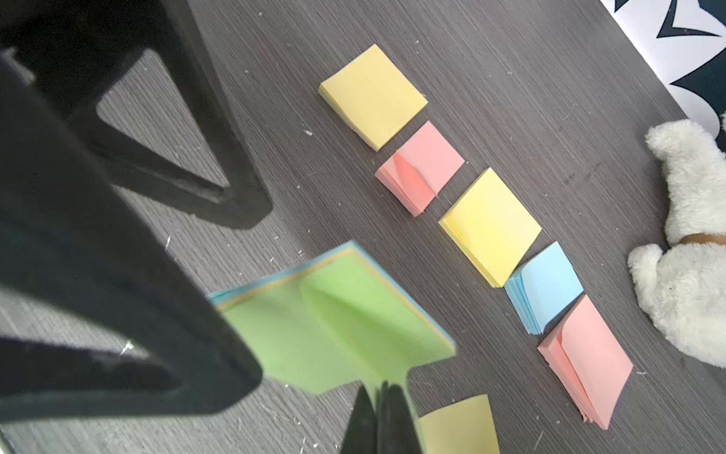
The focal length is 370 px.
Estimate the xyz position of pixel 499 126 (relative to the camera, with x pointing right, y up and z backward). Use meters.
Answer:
(0.144, 0.099, -0.369)

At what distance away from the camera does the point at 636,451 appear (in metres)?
0.336

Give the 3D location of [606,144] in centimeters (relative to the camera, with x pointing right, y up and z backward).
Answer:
(28.4, 9.0, -40.2)

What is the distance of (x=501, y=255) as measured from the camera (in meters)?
0.328

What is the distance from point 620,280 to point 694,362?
0.113 metres

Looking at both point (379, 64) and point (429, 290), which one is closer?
point (429, 290)

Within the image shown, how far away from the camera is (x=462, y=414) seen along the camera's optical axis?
0.303 meters

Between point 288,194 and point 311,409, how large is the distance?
0.151m

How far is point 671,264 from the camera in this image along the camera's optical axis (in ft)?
1.091

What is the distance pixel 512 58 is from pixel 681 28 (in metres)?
0.252

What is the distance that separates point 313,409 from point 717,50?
598mm

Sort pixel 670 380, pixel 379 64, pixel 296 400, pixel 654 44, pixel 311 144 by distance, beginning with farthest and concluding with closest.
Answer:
pixel 654 44 → pixel 670 380 → pixel 379 64 → pixel 311 144 → pixel 296 400

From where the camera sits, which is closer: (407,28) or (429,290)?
(429,290)

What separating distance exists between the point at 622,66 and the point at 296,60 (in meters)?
0.413

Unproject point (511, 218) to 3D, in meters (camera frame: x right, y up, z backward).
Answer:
(0.142, 0.009, -0.340)

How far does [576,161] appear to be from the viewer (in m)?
0.384

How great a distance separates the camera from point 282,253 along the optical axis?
0.294 meters

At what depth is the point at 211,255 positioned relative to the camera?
0.923 feet

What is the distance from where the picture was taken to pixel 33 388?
2.86 inches

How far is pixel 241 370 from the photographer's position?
0.276 feet

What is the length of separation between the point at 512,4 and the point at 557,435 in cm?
42.5

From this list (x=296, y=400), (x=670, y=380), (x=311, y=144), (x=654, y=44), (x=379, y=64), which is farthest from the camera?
(x=654, y=44)

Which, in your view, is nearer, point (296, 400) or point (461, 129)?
point (296, 400)
